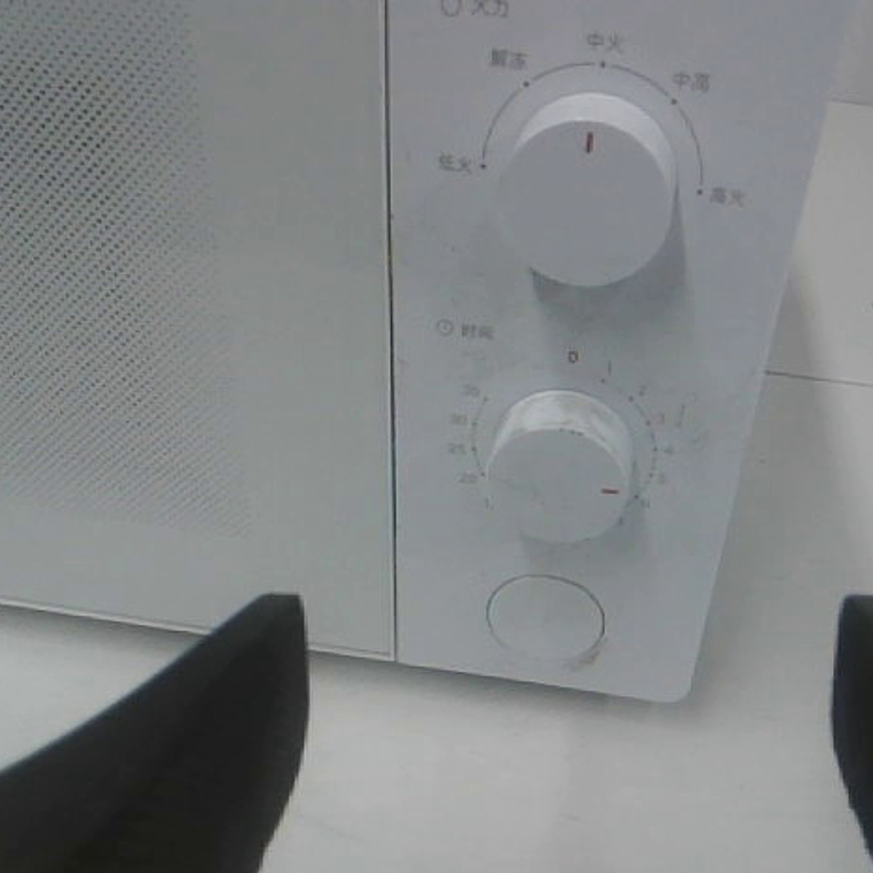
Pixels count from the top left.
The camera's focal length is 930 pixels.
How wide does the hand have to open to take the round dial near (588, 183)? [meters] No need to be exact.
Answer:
0.04
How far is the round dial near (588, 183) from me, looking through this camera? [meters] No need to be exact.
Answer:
0.19
